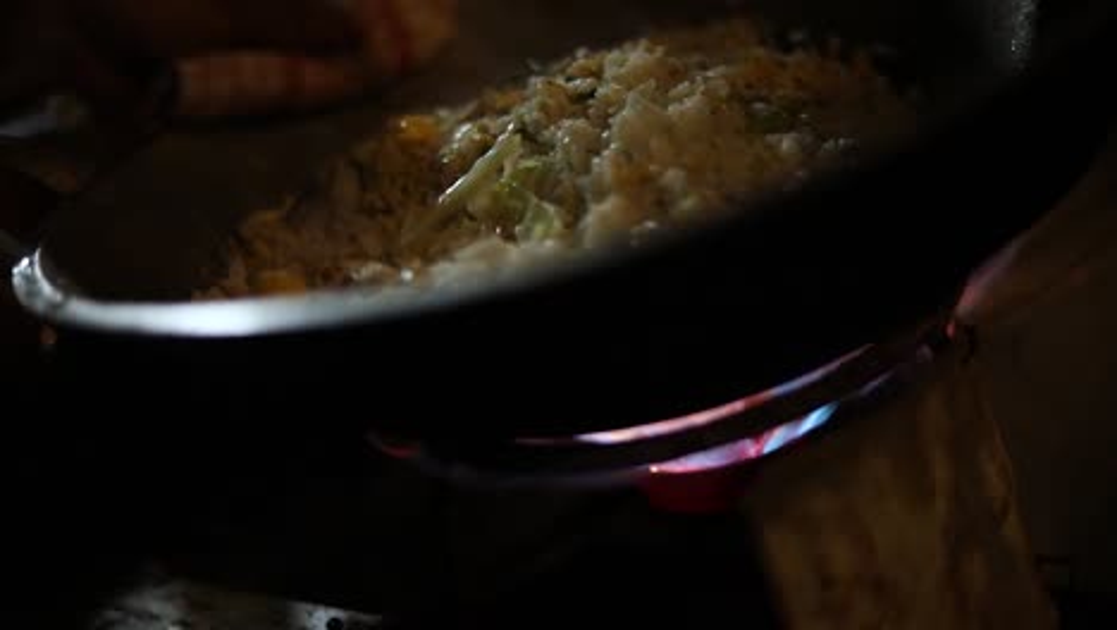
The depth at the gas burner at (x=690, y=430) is 440 millimetres.
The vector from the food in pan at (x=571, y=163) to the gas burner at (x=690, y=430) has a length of 99 millimetres.
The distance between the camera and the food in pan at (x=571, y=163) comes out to 493 millimetres.
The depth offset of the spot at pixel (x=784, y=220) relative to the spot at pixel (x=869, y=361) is -89 millimetres.
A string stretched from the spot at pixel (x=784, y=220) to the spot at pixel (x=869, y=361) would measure 102 millimetres.
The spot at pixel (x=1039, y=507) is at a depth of 567 millimetres.
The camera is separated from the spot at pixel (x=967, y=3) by 529 millimetres.
